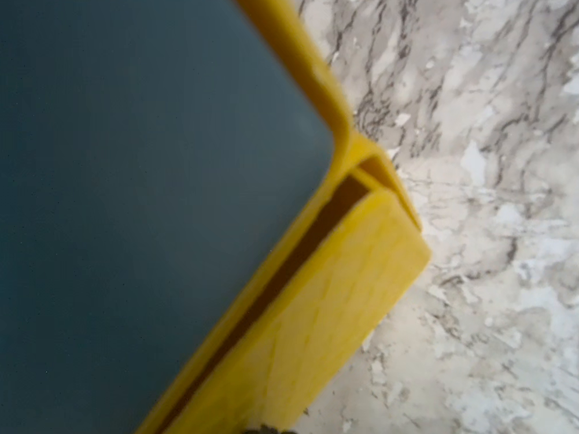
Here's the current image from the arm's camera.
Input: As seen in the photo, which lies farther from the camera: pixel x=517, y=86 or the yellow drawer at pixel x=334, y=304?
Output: pixel x=517, y=86
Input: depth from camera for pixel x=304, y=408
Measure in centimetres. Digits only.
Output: 12.1
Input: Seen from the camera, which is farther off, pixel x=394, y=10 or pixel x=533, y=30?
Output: pixel x=394, y=10
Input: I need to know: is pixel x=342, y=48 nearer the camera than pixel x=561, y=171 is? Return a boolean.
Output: False
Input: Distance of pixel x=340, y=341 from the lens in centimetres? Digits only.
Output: 10.6
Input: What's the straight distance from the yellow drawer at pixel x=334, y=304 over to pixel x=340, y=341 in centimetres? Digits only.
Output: 2.4
